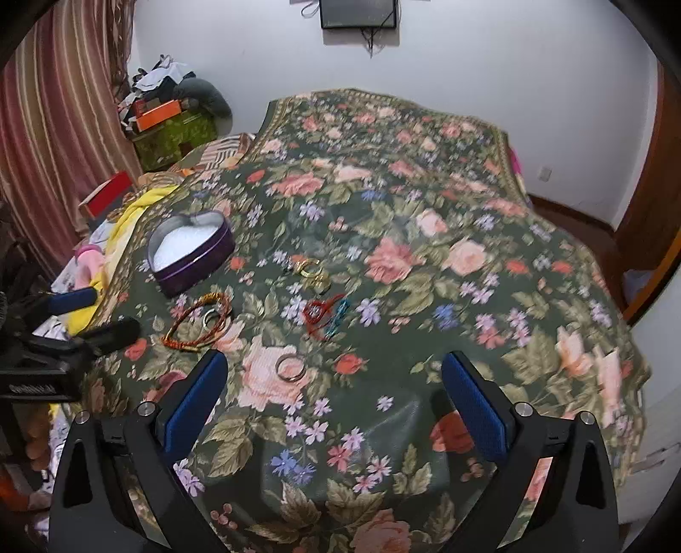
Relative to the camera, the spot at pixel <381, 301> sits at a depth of 21.0 centimetres.
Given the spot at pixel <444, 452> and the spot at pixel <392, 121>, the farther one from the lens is the spot at pixel <392, 121>.
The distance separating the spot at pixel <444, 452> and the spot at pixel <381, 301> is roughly 12.9 centimetres.
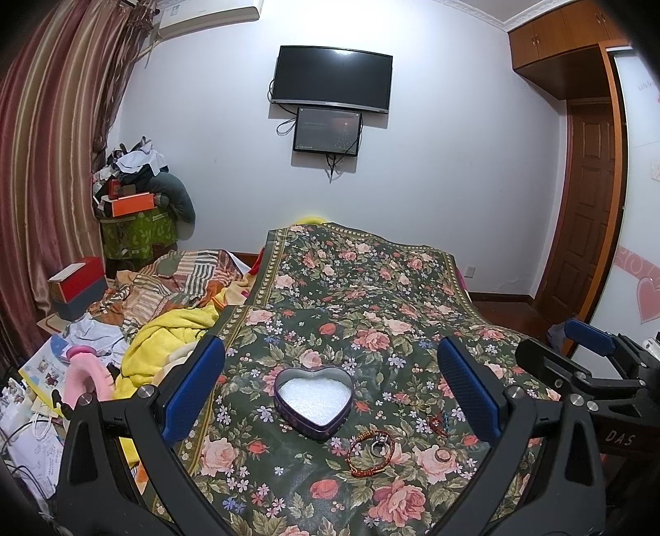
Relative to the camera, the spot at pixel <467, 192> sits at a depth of 158.7 centimetres.
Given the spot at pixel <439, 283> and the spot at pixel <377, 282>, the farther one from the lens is the spot at pixel <439, 283>.
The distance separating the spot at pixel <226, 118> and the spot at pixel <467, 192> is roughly 175.4 centimetres.
